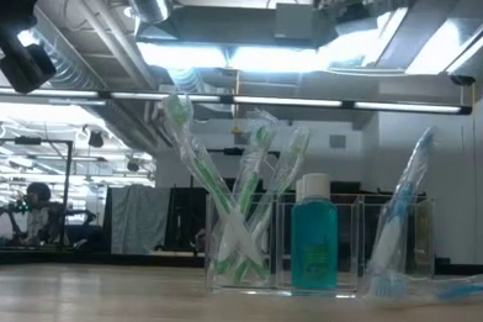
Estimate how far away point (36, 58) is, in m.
0.405
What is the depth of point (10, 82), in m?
0.363
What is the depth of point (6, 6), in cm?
33.1
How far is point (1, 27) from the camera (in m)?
0.336
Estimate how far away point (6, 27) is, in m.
0.340
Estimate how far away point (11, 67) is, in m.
0.355
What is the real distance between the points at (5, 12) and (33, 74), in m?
0.063
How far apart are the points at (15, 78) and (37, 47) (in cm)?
5.7
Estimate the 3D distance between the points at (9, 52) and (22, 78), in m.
0.036
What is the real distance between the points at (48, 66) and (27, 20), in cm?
4.9
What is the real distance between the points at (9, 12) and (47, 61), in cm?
7.4
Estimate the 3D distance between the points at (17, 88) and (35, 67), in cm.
3.2
